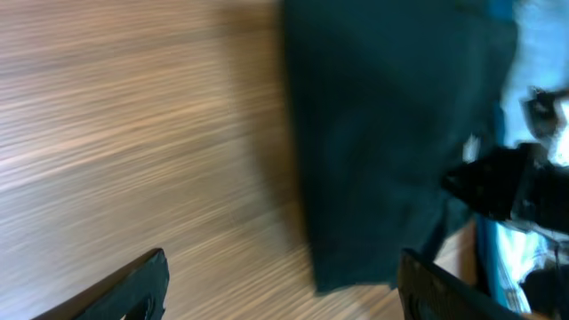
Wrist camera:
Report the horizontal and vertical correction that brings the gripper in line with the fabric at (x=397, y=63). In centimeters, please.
Right by 10.6 cm; up by 3.6 cm.
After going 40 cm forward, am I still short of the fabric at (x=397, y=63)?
Nope.
